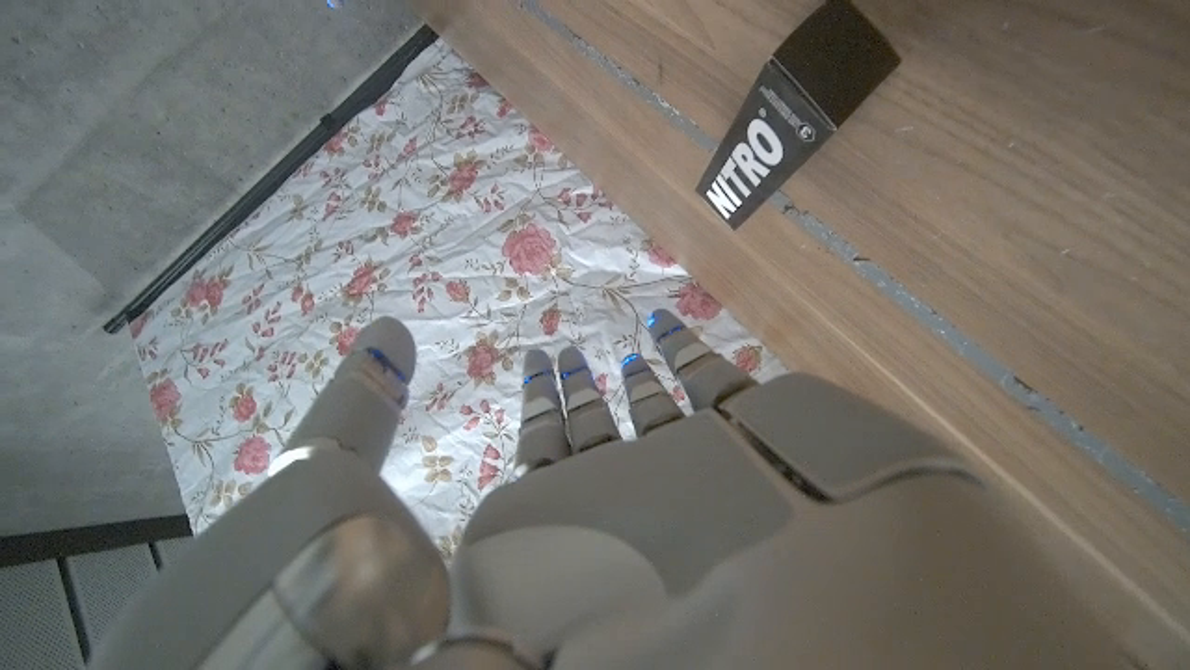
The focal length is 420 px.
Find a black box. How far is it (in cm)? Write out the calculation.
Location: (832, 62)
Edge pixels: (755, 82), (820, 143)
Apparent size = √((820 - 755)² + (143 - 82)²) = 89 px
Actual size ≈ 4.0 cm
Distance from the camera = focal length · actual size / apparent size = 420 · 4.0 / 89 = 18.9 cm
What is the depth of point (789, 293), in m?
0.40
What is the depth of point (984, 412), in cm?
29.1
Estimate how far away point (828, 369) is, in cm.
43.6
